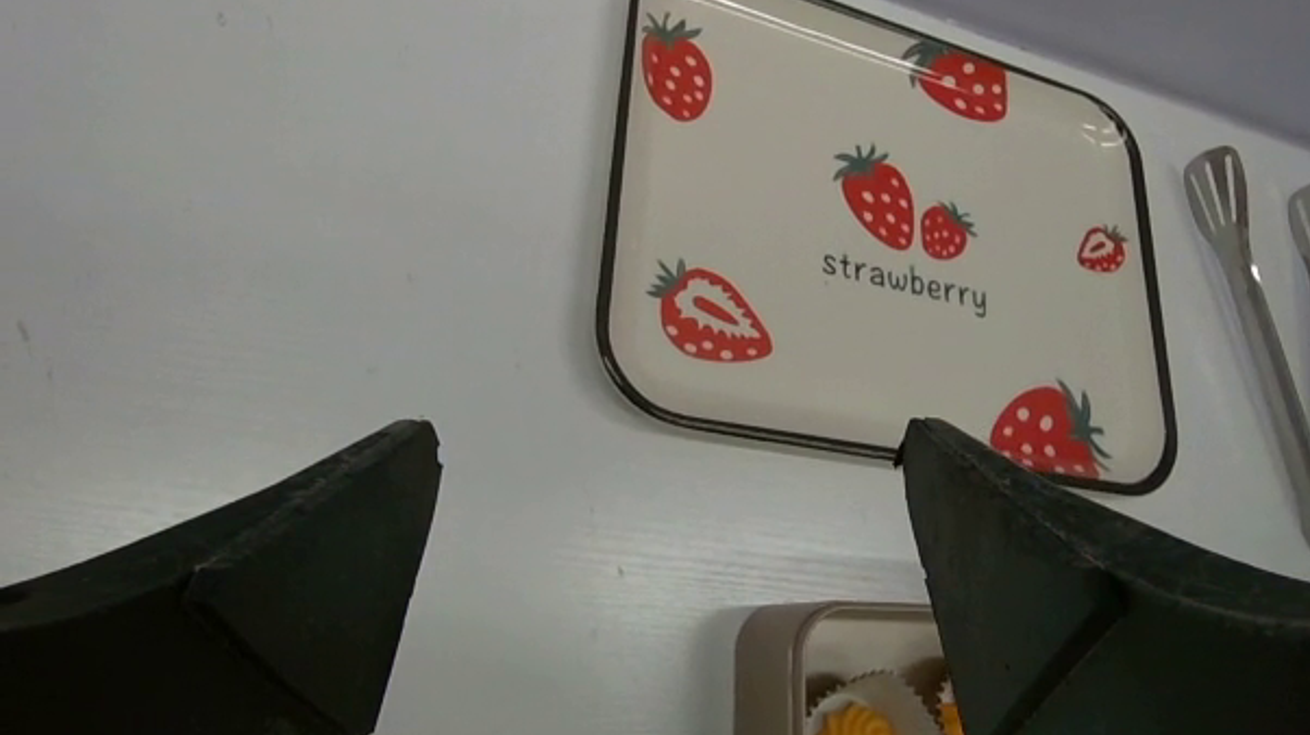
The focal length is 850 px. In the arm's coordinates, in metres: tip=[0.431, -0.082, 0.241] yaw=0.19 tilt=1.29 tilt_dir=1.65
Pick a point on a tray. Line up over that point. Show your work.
Tray: at (873, 229)
Where the gripper would land: (480, 573)
Offset right in the image ≈ 0.194 m
Offset up in the image ≈ 0.192 m
Image right, in the arm's axes = (cos(yaw), sin(yaw)) = (cos(0.19), sin(0.19)) = (0.982, 0.189)
Image up, in the arm's axes = (-sin(yaw), cos(yaw)) = (-0.189, 0.982)
Move = offset right × image right + offset up × image up = 0.194 × (0.982, 0.189) + 0.192 × (-0.189, 0.982) = (0.154, 0.225) m
New position = tip + move = (0.431, -0.082) + (0.154, 0.225) = (0.585, 0.143) m
Length of the move = √(0.154² + 0.225²) = 0.273 m
Already lined up (within 0.02 m)? 0.273 ≥ 0.02, so no
